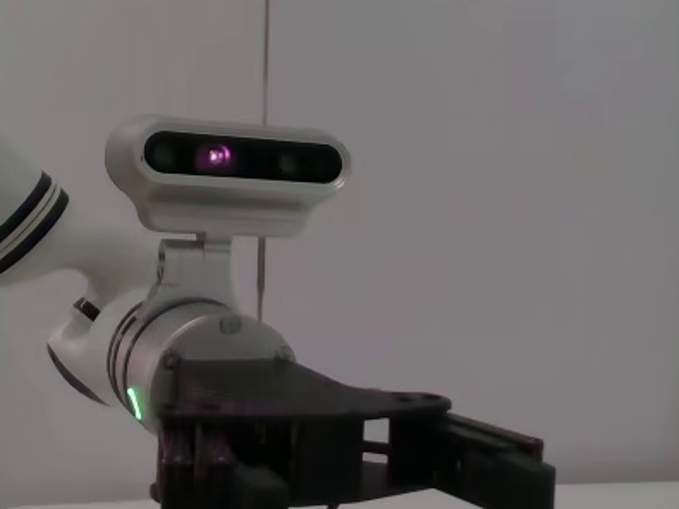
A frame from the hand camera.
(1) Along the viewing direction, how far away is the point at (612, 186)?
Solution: 0.77 metres
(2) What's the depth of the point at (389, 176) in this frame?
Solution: 0.73 metres
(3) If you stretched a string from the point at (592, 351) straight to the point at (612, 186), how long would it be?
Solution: 0.12 metres
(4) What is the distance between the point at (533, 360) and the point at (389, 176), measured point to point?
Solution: 0.18 metres
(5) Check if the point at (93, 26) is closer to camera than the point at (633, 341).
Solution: yes
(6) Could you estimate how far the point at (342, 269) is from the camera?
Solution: 0.73 metres
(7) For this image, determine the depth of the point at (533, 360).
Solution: 0.78 metres
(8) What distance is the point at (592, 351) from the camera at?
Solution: 0.79 metres
